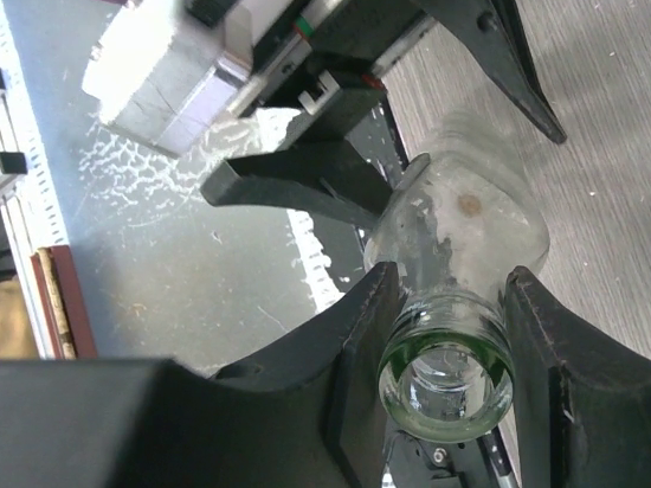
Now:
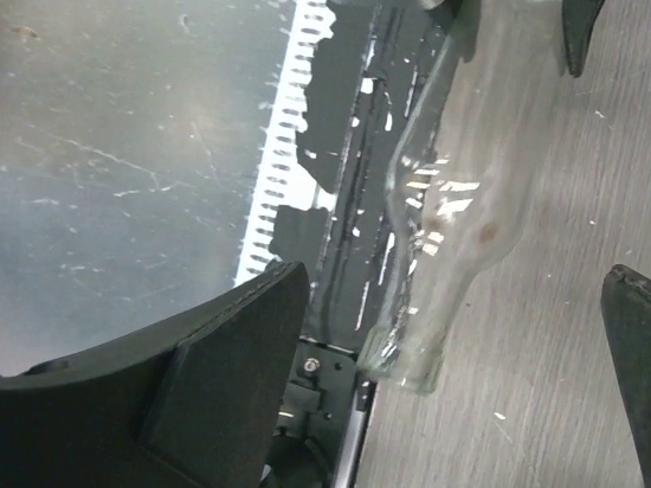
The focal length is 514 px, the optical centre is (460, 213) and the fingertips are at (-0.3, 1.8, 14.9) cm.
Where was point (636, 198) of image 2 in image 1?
[616, 147]
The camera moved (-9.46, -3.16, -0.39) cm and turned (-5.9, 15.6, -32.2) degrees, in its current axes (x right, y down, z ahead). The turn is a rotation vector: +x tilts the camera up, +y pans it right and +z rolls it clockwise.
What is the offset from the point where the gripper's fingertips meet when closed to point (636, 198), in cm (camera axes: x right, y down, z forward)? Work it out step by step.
Match in image 1: (616, 147)
Lens distortion: small
Corrected for the turn = (616, 147) rotated by (5.9, -15.6, 32.2) degrees = (504, 152)
Parallax in x = 504 - 636 = -132 px
Pixels from centre = 504 - 460 = 44 px
Depth = (focal length * move right - pixels from centre * move ahead) / parallax = (514 * (-9.46) - 44 * (-0.39)) / (-132) = (-4862.44 - (-17.16)) / (-132) = -4845.28 / (-132) = 36.7 cm
Right of the camera = (x - centre x) * depth / focal length = (636 - 460) * 36.7 / 514 = 12.6 cm
Down from the camera = (y - centre y) * depth / focal length = (198 - 213) * 36.7 / 514 = -1.1 cm
Offset = (right, down, depth) - fingertips = (12.6, -1.1, 36.7) - (-0.3, 1.8, 14.9) = (12.9, -2.9, 21.8) cm
Would the fingertips close on that exact spot? no
